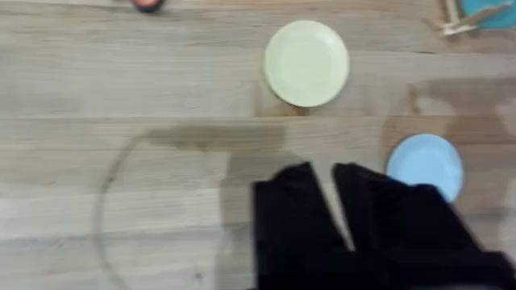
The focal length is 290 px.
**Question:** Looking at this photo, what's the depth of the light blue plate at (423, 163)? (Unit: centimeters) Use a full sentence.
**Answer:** From the lens, the light blue plate at (423, 163) is about 41.7 cm away.

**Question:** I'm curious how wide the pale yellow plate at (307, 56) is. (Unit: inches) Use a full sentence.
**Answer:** The pale yellow plate at (307, 56) measures 4.5 in across.

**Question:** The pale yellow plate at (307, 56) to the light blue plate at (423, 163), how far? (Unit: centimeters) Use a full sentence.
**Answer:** As the crow flies, the pale yellow plate at (307, 56) to the light blue plate at (423, 163) is 22.4 cm.

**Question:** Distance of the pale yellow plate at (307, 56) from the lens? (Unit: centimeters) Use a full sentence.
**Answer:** The pale yellow plate at (307, 56) lies at roughly 39.2 cm from the camera.

